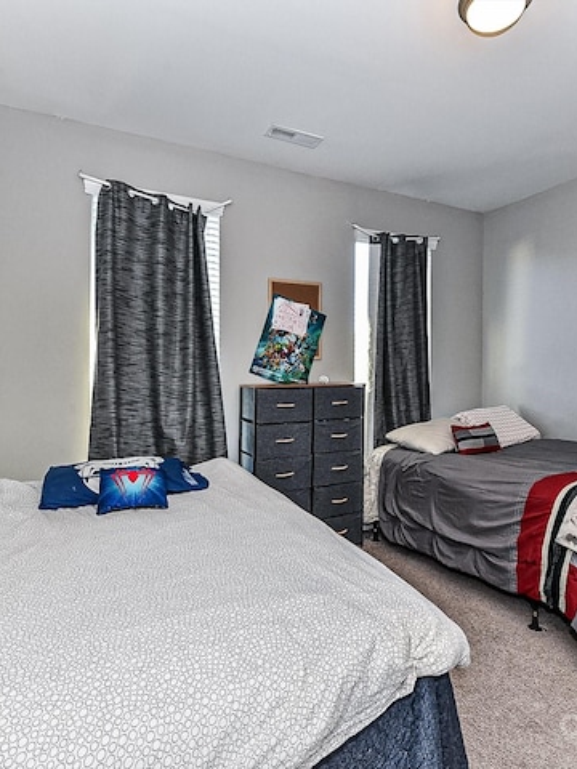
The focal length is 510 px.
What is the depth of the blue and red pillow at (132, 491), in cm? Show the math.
Endpoints: (98, 494), (166, 488)
Real size ≈ 28.3 cm
Size in pixels = √((166 − 98)² + (494 − 488)²) = 68 px
Depth = focal length × real size / size in pixels = 510 × 28.3 / 68 = 212.2 cm
